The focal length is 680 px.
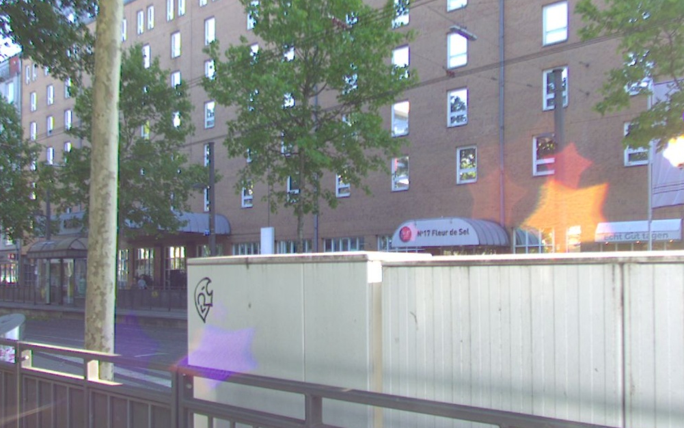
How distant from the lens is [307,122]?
2257 centimetres

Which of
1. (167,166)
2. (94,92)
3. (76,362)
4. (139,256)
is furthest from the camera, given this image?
(139,256)

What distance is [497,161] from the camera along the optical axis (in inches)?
1249

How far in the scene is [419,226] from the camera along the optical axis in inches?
1218

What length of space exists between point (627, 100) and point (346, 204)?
23108 millimetres

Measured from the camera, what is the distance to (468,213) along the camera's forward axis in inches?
1282

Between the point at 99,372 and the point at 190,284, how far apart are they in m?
7.65

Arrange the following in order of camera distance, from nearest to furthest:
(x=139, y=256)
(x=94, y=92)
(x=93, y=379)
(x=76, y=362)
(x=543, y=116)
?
(x=94, y=92) → (x=93, y=379) → (x=76, y=362) → (x=543, y=116) → (x=139, y=256)

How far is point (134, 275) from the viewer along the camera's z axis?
5119 centimetres

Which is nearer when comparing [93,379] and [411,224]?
[93,379]

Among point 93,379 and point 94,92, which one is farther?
point 93,379

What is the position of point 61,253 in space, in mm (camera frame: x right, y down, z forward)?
(-12522, 1700, 29813)

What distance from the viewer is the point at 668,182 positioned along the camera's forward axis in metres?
22.5

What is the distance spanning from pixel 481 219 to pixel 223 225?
18272 millimetres

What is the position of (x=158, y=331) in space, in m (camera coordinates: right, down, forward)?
(-5.72, 3.57, 20.82)

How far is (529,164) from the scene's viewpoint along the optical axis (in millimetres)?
30794

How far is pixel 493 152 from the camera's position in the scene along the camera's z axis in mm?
31953

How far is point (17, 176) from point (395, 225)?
69.4 ft

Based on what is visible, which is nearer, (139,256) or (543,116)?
(543,116)

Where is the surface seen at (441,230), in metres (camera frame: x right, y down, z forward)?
(4.32, 0.74, 30.18)

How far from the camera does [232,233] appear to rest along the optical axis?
4370 cm

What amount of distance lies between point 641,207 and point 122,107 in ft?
87.6

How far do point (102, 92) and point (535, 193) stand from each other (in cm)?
2810
